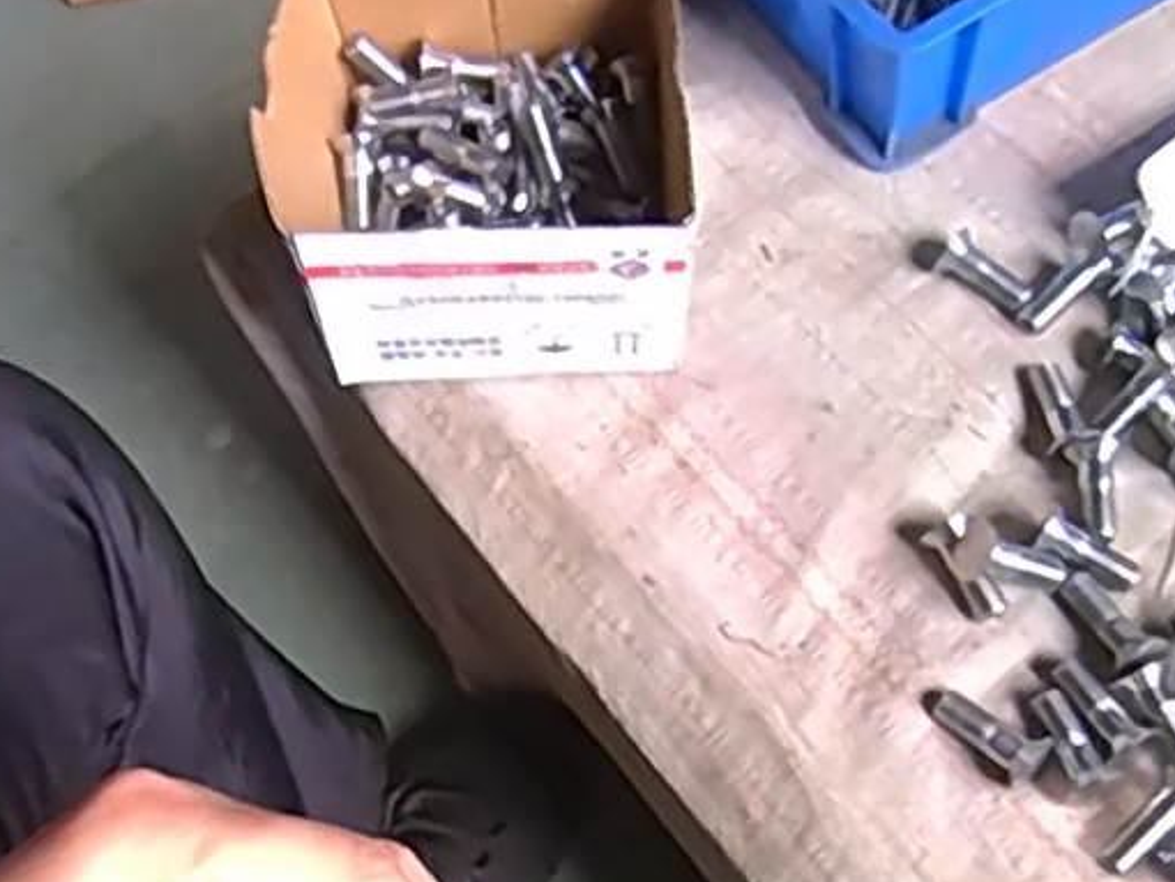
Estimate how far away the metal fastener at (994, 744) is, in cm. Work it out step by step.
Endpoints: (922, 701), (1047, 768)
Actual size ≈ 4.4 cm
Size in pixels = √((1047 − 922)² + (768 − 701)²) = 142 px
Focal length ≈ 1350 px
Depth = focal length × actual size / size in pixels = 1350 × 4.4 / 142 = 41.8 cm
